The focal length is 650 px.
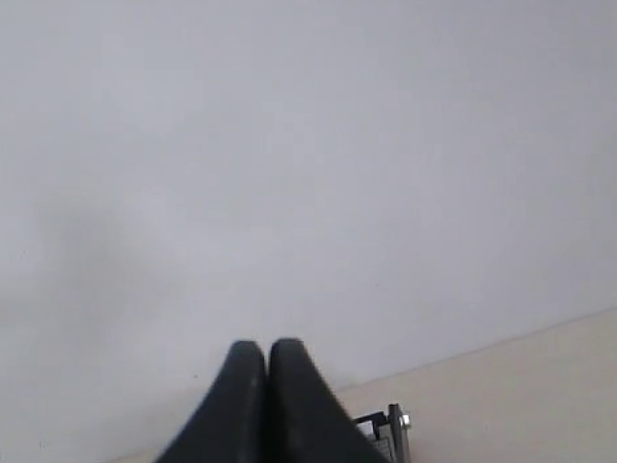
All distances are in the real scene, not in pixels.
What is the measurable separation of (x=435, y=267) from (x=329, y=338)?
0.452 feet

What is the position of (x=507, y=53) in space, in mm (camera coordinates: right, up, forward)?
(183, 164, 614)

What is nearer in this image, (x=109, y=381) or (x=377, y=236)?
(x=377, y=236)

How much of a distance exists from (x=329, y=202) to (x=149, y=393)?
306mm

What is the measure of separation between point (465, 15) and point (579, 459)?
0.385 meters

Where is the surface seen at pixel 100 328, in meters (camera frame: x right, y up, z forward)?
(-0.231, -0.108, 0.719)

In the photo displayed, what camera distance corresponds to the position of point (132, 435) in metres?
0.763

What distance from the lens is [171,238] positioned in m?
0.682

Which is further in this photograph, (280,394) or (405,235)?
(405,235)

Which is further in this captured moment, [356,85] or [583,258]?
[583,258]

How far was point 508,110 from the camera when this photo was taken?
63.1 cm

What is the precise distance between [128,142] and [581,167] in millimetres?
445

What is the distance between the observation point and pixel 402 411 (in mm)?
603

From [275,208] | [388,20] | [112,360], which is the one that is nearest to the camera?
[388,20]

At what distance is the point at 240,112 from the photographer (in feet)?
2.087

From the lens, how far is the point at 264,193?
66.3 cm

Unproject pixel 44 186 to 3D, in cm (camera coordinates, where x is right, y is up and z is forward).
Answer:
(-27.4, 4.7, 66.6)

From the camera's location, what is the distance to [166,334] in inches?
28.34

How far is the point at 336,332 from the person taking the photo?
28.06 inches

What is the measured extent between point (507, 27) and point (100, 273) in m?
0.477

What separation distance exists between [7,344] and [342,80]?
0.473m

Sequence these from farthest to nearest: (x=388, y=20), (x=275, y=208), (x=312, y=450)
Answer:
(x=275, y=208) > (x=388, y=20) > (x=312, y=450)

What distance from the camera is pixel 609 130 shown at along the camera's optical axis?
2.085 feet
